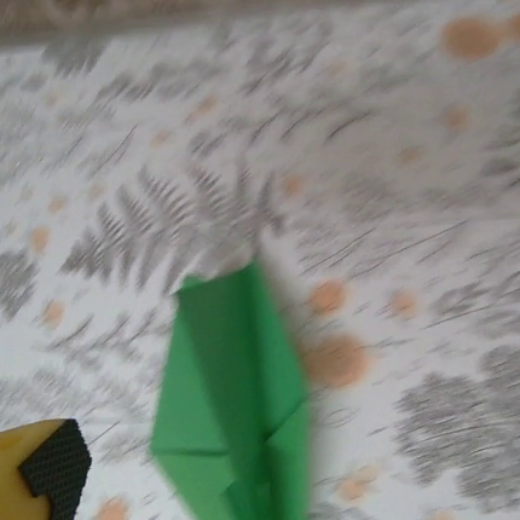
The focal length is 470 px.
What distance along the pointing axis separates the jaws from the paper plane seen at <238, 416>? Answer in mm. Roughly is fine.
125

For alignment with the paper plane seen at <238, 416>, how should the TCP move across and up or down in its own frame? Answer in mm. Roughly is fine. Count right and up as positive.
[-38, -113]

